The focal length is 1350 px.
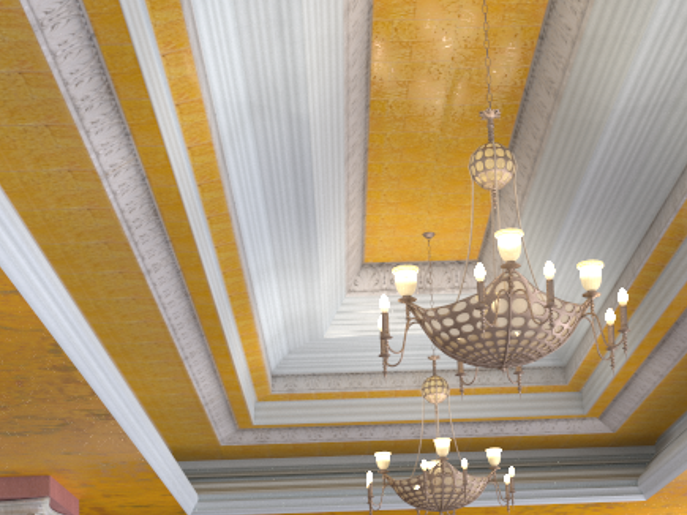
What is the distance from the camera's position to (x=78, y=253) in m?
7.08

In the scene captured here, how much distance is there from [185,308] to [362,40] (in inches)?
76.1

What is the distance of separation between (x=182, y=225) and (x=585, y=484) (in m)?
5.82

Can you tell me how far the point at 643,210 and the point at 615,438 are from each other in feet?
13.4

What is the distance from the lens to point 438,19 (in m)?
7.35

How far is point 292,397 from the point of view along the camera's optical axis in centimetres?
1126

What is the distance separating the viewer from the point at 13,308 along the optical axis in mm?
6089

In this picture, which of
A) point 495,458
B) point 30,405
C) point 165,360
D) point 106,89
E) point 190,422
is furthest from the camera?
point 190,422

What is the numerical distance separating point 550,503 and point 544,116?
4694 millimetres

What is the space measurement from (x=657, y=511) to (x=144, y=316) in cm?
617

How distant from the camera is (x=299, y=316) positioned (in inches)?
408

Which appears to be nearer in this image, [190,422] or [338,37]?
[338,37]

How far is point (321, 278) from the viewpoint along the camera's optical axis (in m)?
9.63

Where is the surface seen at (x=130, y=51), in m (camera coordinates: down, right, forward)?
(-0.74, -0.79, 5.37)

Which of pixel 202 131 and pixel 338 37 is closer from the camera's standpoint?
pixel 202 131

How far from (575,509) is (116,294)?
584cm

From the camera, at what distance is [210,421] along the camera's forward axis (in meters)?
10.7

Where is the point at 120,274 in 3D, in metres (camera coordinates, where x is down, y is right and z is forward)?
(0.10, -1.18, 7.39)

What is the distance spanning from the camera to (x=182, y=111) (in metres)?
6.29

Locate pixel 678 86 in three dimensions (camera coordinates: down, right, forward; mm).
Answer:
(-821, 1653, 6930)

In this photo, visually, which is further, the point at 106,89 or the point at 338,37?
the point at 338,37

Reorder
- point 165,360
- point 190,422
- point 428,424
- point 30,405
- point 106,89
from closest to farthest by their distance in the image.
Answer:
point 106,89, point 30,405, point 165,360, point 190,422, point 428,424

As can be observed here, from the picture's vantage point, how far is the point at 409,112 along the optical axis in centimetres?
834
